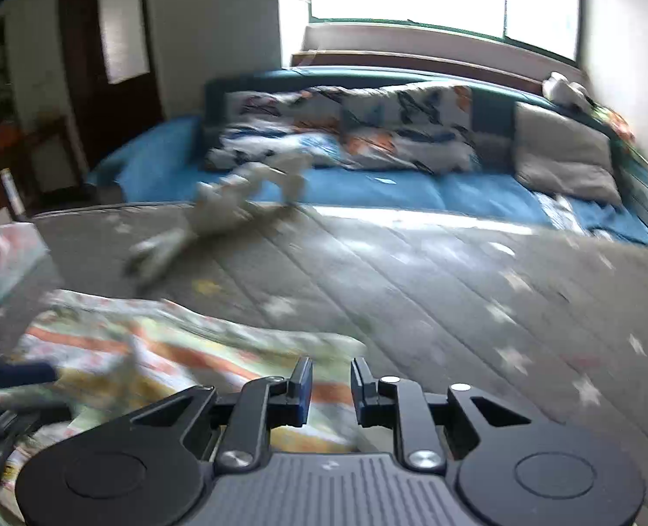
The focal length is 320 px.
How much distance separates the camera from the grey quilt at (416, 290)?
Roughly 0.258 metres

Point (205, 142) is it farther from camera than the grey mattress at (459, 290)?
Yes

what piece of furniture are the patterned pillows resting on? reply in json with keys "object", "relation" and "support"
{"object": "patterned pillows", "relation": "on", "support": "blue sofa"}

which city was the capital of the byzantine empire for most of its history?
constantinople

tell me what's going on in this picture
a black gripper is over a grey quilted surface with a crumpled colorful cloth on it, while a blurry whitish thing shows up in front of a blue sofa with cushions by a window.

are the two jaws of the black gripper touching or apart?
they're apart, with a gap between them.

